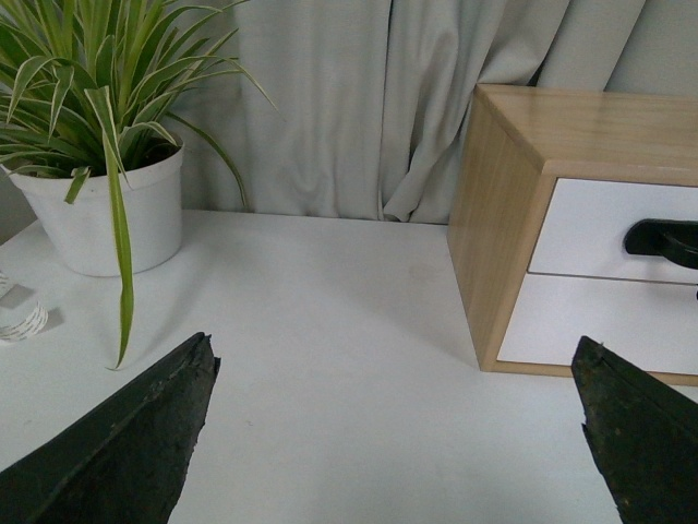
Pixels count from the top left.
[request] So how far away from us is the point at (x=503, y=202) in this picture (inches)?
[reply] 14.7
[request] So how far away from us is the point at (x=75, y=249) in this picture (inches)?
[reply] 18.6
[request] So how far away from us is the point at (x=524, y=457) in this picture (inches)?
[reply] 13.4
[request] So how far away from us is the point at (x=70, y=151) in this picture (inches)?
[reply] 15.9
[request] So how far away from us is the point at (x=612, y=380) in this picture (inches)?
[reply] 3.3
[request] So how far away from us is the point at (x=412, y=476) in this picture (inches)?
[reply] 12.7
